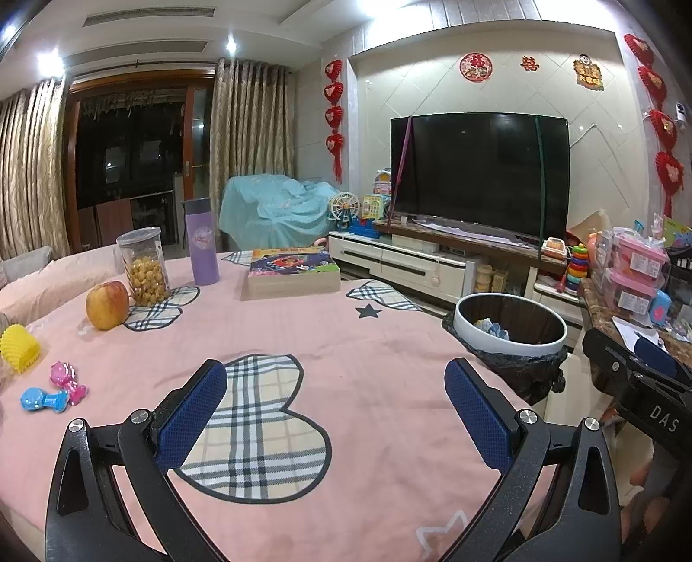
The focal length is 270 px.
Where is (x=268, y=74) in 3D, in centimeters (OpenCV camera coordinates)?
(-71.1, -229.5, 218.3)

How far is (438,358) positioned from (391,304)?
167mm

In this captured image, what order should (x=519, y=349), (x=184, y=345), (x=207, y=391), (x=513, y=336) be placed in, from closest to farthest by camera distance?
(x=207, y=391)
(x=519, y=349)
(x=184, y=345)
(x=513, y=336)

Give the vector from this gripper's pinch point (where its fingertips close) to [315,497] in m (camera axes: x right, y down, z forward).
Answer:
(-0.013, 0.122, 0.020)

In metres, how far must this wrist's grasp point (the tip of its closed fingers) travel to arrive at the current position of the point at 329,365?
0.188

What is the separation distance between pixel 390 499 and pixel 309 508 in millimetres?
59

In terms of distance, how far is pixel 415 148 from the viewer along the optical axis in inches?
58.74

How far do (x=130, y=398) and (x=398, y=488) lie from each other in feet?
0.940

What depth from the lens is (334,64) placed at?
1.808m

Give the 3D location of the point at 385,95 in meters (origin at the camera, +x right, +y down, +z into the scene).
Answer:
(0.422, -1.530, 1.739)

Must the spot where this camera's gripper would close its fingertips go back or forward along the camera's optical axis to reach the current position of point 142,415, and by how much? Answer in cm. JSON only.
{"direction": "back", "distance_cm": 6.9}

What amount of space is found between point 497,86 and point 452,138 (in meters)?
0.546

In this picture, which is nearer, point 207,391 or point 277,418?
point 207,391

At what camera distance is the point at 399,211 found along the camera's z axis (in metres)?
1.693

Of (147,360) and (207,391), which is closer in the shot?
(207,391)

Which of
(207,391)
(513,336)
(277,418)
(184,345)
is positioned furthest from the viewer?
(513,336)

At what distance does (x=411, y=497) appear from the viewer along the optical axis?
0.478 ft

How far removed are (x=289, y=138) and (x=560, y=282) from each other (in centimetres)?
284.7

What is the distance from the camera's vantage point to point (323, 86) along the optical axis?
2.060 m

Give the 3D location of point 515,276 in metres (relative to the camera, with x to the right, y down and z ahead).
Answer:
(1.019, -0.048, 1.241)

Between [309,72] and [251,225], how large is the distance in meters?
1.908

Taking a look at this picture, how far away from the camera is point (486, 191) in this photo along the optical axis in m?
1.237

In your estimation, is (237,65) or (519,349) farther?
(237,65)

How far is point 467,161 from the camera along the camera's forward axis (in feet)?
4.170

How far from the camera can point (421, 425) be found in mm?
215

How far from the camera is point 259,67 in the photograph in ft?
6.812

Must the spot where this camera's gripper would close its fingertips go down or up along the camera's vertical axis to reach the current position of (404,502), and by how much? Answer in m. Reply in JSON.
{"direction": "down", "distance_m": 0.125}
